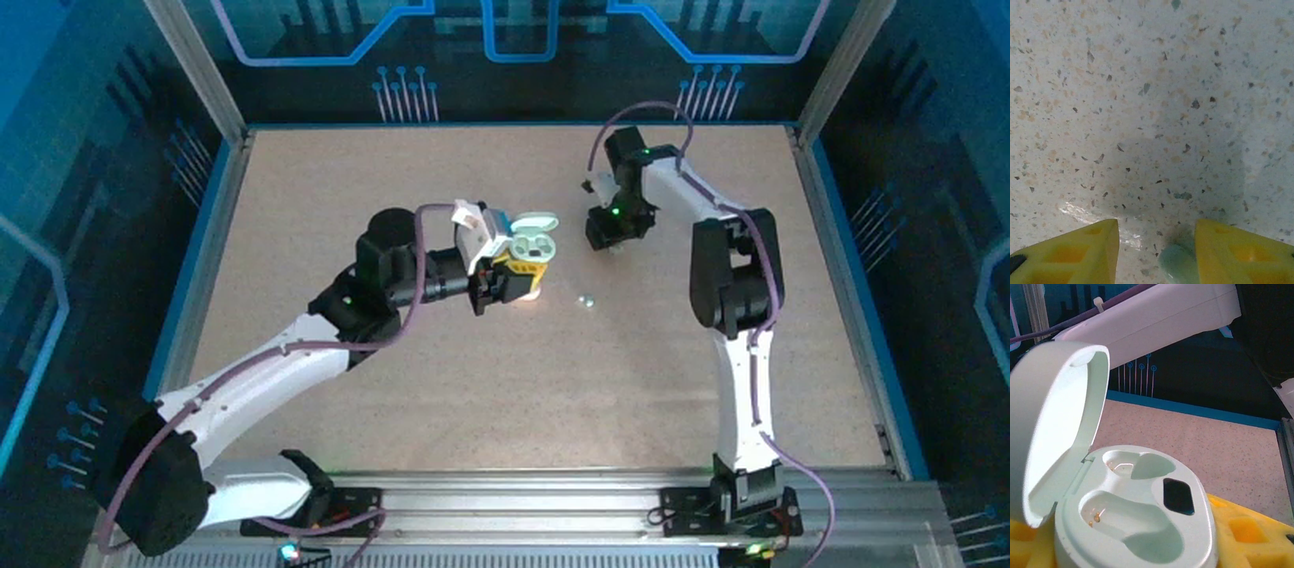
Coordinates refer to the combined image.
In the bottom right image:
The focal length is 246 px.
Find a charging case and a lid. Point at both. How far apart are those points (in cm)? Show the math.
Charging case: at (1133, 524), depth ≈ 6.0 cm
Lid: at (1045, 448), depth ≈ 7.0 cm
Difference in the image plane ≈ 3.1 cm
Depth difference = 7.0 − 6.0 = 1.0 cm
Total distance = √(difference in the image plane² + depth difference²) = √(3.1² + 1.0²) = 3.3 cm
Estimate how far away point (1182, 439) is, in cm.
58.0
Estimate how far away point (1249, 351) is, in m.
0.228
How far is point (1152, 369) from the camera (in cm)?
71.1
